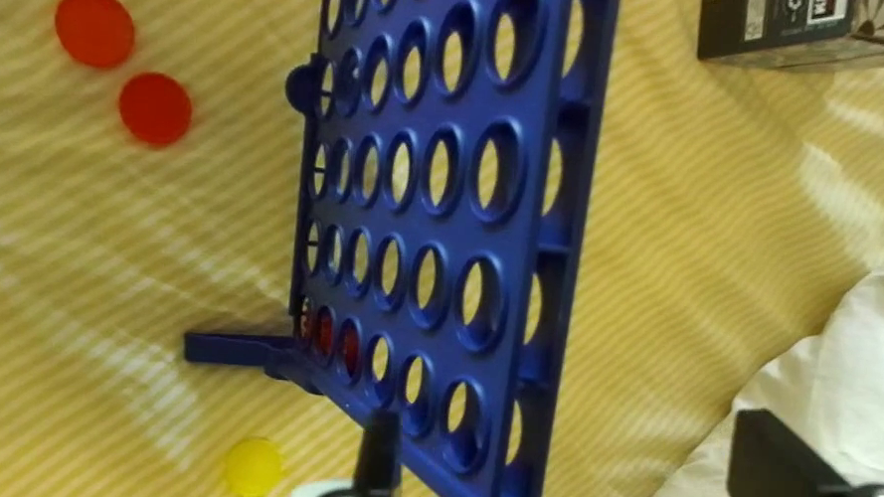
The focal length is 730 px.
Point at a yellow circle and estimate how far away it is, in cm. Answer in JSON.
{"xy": [251, 463], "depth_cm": 39.5}
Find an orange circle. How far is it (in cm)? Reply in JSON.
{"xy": [91, 16], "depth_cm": 32.5}
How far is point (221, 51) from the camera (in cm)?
34.9
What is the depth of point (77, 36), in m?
0.32
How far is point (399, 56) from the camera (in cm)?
24.6
